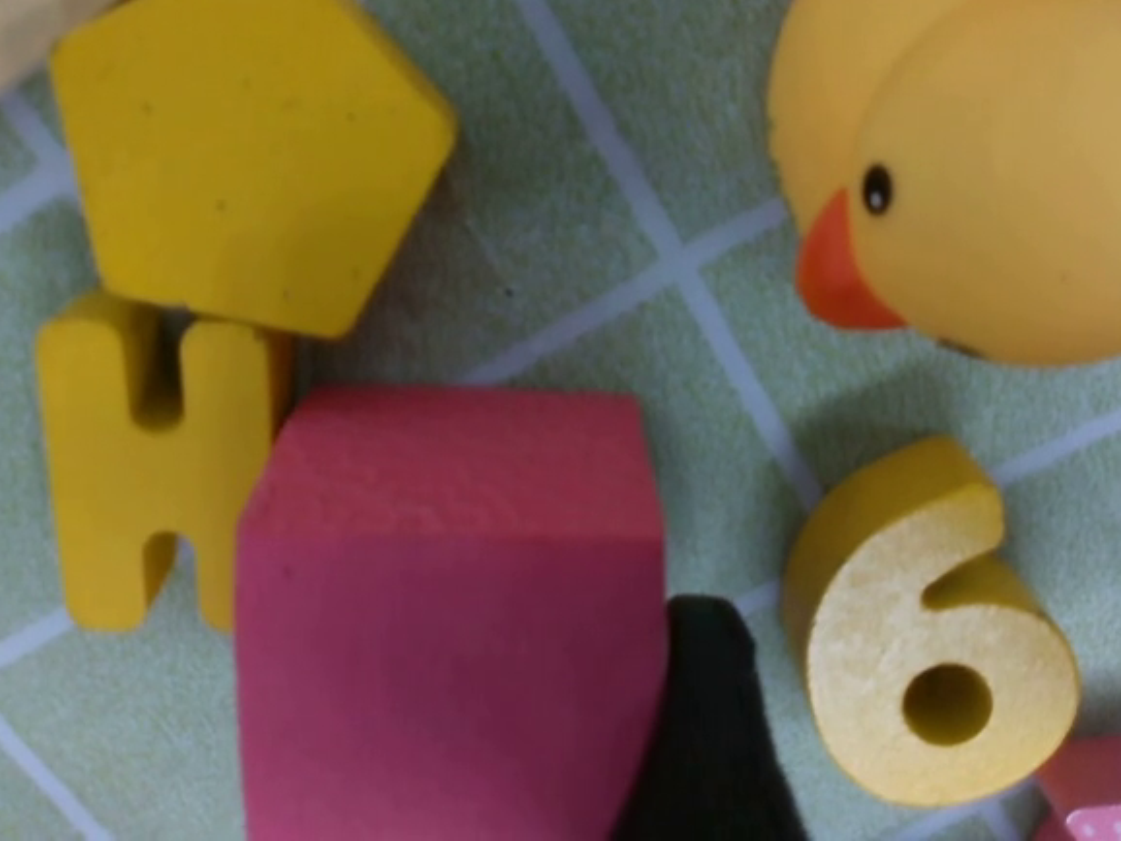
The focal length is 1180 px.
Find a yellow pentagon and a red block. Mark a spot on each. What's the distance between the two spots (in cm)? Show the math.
Yellow pentagon: at (243, 126), depth ≈ 10.1 cm
Red block: at (456, 611), depth ≈ 9.1 cm
Offset in the image plane ≈ 4.4 cm
Depth offset = 10.1 − 9.1 = 1.0 cm
Distance = √(offset in the image plane² + depth offset²) = √(4.4² + 1.0²) = 4.5 cm
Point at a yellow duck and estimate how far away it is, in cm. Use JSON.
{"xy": [978, 126], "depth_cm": 7.8}
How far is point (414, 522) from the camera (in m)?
0.091
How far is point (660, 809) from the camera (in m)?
0.075
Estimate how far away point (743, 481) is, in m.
0.126
